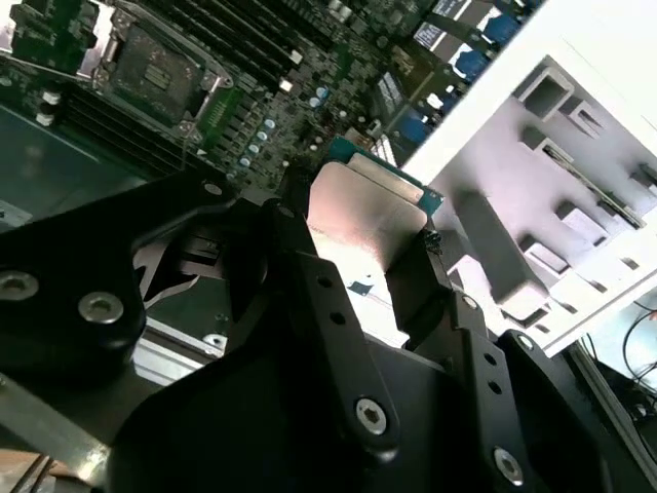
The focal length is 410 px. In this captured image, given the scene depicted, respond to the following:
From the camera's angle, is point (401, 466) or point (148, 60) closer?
point (401, 466)

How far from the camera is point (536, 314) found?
1.382ft

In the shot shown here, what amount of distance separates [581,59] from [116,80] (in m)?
0.370

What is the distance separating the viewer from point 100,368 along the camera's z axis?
0.060 meters

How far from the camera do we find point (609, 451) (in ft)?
0.269

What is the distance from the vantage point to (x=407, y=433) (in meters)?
0.069

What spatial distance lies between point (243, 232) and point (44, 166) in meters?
0.283

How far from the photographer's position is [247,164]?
0.350 meters

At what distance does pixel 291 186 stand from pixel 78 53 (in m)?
0.286

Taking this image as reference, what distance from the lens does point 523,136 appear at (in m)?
0.355

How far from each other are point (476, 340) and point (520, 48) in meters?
0.136

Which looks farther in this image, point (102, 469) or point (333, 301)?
point (333, 301)

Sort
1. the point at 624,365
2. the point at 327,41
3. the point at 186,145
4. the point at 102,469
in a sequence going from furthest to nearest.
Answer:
the point at 624,365 → the point at 186,145 → the point at 327,41 → the point at 102,469

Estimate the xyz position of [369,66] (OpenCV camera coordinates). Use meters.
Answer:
(0.033, -0.137, 0.313)

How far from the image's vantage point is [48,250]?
0.069m

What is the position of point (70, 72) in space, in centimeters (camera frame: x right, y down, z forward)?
(-20.2, -13.5, 31.7)

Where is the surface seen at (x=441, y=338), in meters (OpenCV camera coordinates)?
(0.030, 0.025, 0.107)

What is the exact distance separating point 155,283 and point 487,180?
1.132 ft

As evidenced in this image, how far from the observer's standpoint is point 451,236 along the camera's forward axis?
0.409m

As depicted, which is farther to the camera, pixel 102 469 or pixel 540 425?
pixel 540 425

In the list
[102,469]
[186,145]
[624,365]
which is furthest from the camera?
[624,365]

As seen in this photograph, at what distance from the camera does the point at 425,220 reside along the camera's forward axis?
0.464 feet

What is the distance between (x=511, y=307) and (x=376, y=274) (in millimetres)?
170
